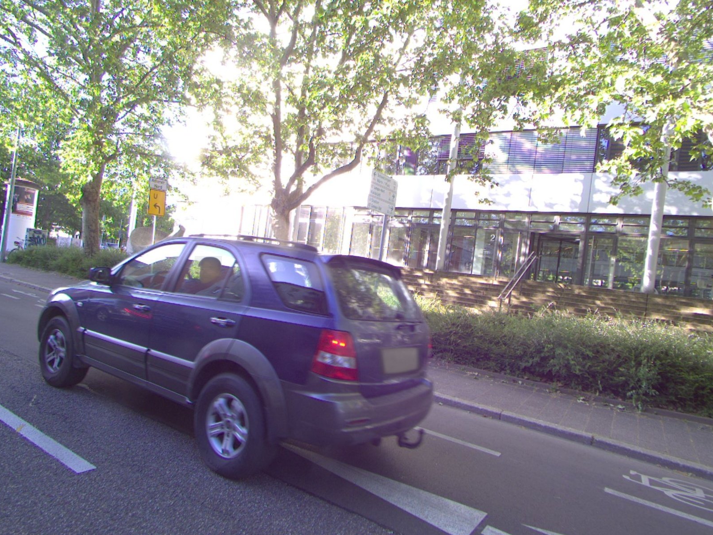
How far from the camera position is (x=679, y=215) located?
55.9 ft

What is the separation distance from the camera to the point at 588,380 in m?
7.14

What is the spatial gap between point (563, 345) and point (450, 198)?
11.5 m

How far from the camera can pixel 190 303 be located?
11.8 feet

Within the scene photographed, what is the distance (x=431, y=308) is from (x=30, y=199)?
94.0 feet

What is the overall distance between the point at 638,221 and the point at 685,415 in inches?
738

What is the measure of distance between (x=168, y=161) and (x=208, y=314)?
17223mm

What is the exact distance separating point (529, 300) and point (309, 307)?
42.5 ft

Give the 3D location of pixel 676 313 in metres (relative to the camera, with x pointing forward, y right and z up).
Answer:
(12.75, 9.53, -1.32)

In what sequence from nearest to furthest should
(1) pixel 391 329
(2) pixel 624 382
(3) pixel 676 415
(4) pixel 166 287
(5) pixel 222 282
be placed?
(1) pixel 391 329, (5) pixel 222 282, (4) pixel 166 287, (3) pixel 676 415, (2) pixel 624 382

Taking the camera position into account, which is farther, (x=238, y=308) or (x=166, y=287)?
(x=166, y=287)

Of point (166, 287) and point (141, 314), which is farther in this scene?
point (166, 287)

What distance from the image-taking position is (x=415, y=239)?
32.7m

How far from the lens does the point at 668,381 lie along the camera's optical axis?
6.68 m

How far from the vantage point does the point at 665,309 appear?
13169 millimetres

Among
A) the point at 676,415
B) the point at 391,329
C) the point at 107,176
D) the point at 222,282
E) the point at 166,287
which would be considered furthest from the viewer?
the point at 107,176

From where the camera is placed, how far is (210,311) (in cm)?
340

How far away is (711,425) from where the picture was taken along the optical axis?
6101 millimetres

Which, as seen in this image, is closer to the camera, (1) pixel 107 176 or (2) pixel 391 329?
(2) pixel 391 329

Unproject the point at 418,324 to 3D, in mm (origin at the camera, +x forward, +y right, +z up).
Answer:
(3521, 498, -442)

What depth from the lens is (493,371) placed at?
8.00 meters

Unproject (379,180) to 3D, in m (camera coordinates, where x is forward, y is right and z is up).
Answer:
(8.87, 0.48, 1.68)

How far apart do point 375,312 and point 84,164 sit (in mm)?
16910
